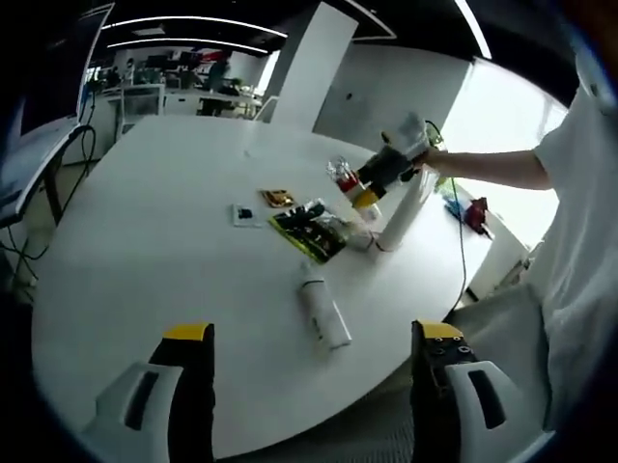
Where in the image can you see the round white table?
(175,251)

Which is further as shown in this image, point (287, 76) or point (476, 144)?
point (287, 76)

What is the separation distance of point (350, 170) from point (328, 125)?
366.9 centimetres

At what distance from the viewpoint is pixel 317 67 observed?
2.25 m

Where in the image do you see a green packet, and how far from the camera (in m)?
(311, 230), 0.358 m

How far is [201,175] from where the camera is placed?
383 mm

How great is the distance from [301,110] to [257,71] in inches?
130.81

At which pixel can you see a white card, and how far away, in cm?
(245, 214), 33.1 cm

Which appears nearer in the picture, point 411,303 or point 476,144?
point 411,303

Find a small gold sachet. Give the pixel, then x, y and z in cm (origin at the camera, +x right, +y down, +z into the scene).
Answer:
(278, 200), at (-7.0, -6.3, 40.3)

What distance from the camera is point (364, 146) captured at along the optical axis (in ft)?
9.98

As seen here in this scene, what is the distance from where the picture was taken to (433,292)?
0.34 meters

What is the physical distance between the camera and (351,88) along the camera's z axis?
9.651ft

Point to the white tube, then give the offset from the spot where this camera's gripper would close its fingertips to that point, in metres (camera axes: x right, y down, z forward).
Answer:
(323, 312), offset (0.013, 0.036, 0.085)

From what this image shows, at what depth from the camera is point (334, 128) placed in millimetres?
3414

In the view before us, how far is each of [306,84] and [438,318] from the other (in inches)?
123.16

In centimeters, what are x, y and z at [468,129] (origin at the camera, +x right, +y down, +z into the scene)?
(191.6, -125.8, 174.8)

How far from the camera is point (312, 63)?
2.17 m

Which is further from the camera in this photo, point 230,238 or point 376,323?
point 230,238

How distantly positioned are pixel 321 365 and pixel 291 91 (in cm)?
307.9

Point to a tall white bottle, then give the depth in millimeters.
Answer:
(404, 211), 292 millimeters

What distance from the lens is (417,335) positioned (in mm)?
90

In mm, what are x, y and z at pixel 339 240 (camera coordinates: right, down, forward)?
(46, 16, 365)
